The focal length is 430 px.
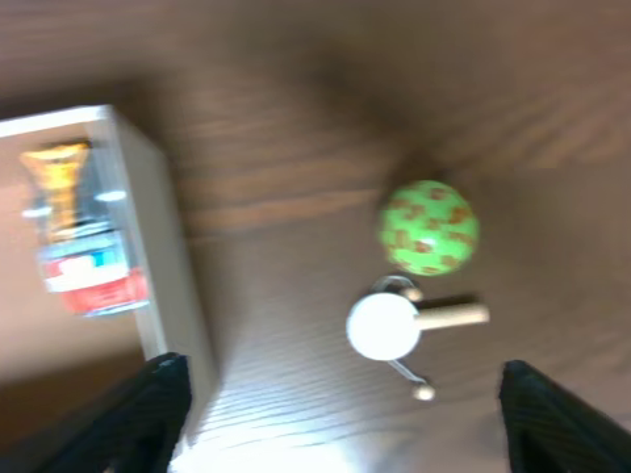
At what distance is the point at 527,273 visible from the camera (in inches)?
13.16

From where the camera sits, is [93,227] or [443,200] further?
[443,200]

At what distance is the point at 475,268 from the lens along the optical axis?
33.2cm

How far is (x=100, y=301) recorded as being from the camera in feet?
0.838

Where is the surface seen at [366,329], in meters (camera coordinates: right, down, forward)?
(0.039, 0.070, 0.323)

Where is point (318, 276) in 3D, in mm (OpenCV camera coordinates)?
(3, 31, 326)

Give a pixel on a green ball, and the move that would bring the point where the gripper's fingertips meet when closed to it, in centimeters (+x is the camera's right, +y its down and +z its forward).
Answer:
[429,226], offset (6.7, -4.1, 17.4)

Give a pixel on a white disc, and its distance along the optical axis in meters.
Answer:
(383,326), 0.324 meters

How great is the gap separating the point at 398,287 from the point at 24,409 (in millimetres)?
282

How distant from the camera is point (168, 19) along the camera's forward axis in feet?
1.092

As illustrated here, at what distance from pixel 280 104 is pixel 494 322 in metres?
0.241

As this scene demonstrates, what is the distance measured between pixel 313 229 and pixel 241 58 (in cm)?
14.4

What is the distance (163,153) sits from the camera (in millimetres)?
326

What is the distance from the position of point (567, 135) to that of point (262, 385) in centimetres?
31.8

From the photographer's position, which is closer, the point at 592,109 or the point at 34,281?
the point at 34,281

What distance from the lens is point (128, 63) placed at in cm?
33.0

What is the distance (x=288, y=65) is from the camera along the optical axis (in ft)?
1.097

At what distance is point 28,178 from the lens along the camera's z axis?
0.310 meters

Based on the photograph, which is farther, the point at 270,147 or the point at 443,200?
the point at 270,147
